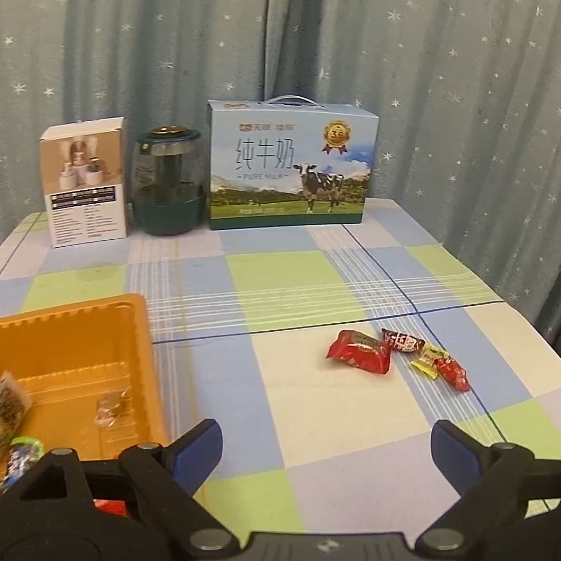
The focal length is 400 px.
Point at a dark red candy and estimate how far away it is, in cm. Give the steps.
Location: (357, 349)
Edges: (334, 341), (389, 360)
Span in the image = √((389 − 334)² + (360 − 341)²) = 58 px
Physical span ≈ 6.1 cm
Distance = focal length × physical span ÷ span in the image = 400 × 6.1 ÷ 58 = 42.1 cm
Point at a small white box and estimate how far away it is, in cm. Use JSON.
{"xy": [82, 154], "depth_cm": 46.8}
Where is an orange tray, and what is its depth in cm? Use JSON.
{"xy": [70, 353], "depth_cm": 34.7}
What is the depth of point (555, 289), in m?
1.369
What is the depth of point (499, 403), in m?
0.408
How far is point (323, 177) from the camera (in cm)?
63.8
